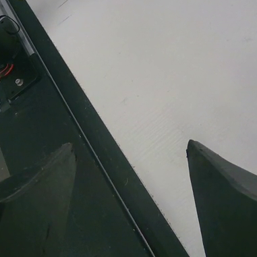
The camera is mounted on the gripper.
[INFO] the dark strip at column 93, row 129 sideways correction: 57 millimeters to the left
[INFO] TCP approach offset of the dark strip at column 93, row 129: 148 millimeters
